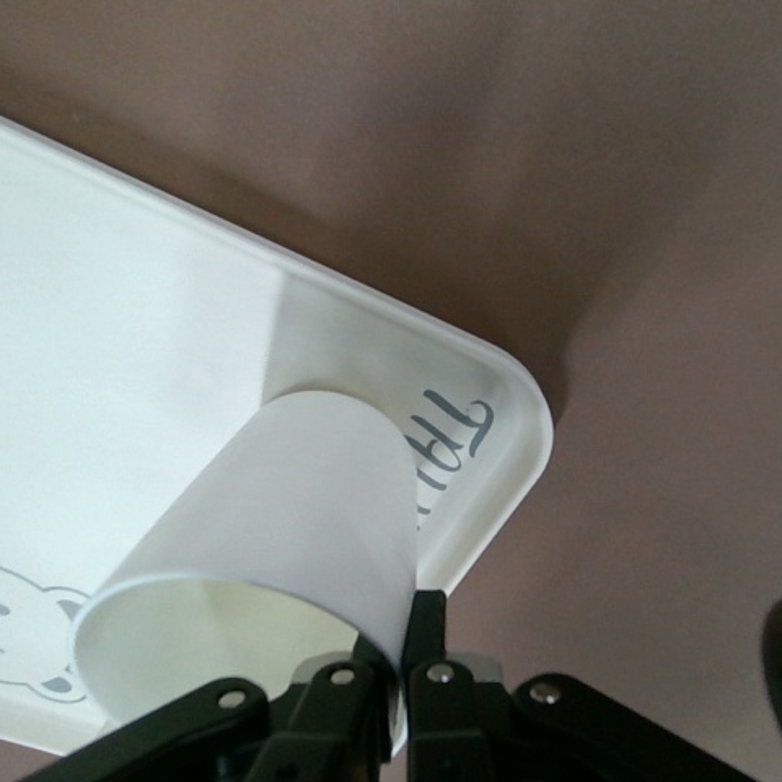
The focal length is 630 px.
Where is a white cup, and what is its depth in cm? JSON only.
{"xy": [279, 557], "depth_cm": 11.2}
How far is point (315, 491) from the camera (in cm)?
13.1
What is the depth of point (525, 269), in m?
0.175
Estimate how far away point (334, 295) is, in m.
0.179
